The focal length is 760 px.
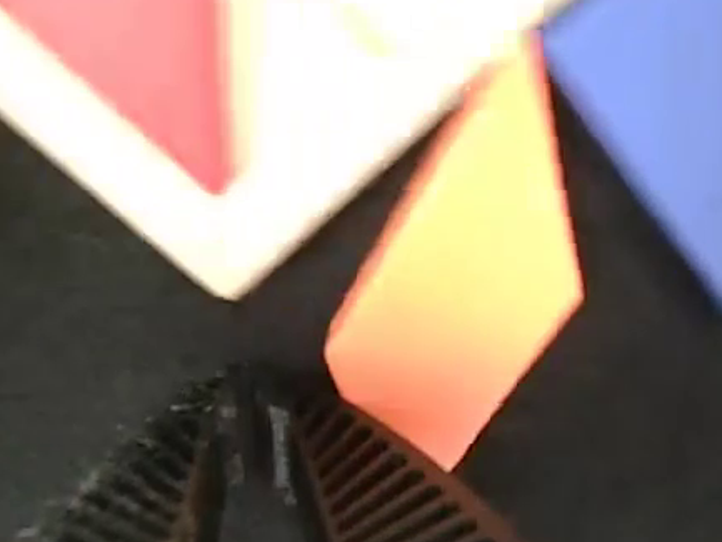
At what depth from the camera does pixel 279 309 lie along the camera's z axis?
108 millimetres

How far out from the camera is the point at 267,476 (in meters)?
0.12

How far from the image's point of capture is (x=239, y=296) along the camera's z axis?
0.11 meters

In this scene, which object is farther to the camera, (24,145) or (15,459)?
(15,459)

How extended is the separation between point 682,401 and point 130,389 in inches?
3.25

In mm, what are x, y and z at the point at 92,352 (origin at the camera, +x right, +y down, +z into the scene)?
(-40, 12, 110)

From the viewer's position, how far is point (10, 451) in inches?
4.62

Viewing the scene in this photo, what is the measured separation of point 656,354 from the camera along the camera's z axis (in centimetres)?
11.2

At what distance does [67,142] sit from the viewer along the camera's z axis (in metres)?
0.09

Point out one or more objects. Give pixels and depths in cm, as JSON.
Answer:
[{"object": "orange parallelogram", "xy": [464, 272], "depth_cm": 10.3}, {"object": "blue triangle", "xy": [714, 82], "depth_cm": 9.2}]

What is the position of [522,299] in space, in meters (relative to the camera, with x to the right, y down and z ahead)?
(0.022, 0.004, 0.106)

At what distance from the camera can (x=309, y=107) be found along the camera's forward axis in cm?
9.2

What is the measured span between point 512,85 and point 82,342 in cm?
6.9

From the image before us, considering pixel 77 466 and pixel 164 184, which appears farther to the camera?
pixel 77 466

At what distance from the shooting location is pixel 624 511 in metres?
0.12

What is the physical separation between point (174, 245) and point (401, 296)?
31 millimetres

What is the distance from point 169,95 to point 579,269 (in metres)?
0.06
